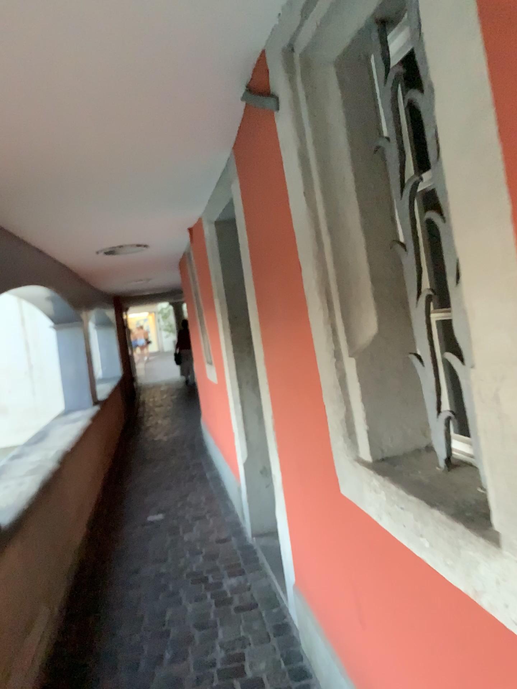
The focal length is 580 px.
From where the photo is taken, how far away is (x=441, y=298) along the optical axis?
1146 millimetres

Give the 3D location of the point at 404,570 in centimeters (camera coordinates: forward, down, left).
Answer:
(117, 47, -30)

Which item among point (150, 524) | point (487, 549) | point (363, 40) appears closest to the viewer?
point (487, 549)

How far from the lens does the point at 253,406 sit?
10.0 ft

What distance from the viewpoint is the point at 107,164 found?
2.19 meters

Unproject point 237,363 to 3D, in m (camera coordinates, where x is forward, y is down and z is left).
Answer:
(3.48, 0.16, 0.12)

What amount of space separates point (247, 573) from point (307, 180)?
2.29 m

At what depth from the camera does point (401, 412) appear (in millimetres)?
1329

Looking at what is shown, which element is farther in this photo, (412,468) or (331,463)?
(331,463)

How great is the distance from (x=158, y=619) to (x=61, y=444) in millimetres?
1646

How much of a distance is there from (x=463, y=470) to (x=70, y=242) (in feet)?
10.6

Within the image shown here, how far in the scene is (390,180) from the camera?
1.24 m

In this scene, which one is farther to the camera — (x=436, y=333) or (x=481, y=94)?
(x=436, y=333)

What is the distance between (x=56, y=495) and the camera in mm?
3105

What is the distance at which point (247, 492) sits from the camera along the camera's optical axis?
141 inches

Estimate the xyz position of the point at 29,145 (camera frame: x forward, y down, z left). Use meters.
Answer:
(1.87, -0.62, 0.73)

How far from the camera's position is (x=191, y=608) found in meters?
2.71

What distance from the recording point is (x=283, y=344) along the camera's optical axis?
1.86m

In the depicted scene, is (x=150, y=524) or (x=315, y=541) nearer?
(x=315, y=541)

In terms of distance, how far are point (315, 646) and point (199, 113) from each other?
192 centimetres

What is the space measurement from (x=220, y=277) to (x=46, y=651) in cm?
203

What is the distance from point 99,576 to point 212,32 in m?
2.85

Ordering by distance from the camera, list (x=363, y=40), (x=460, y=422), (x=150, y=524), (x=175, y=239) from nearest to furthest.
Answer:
(x=460, y=422)
(x=363, y=40)
(x=150, y=524)
(x=175, y=239)
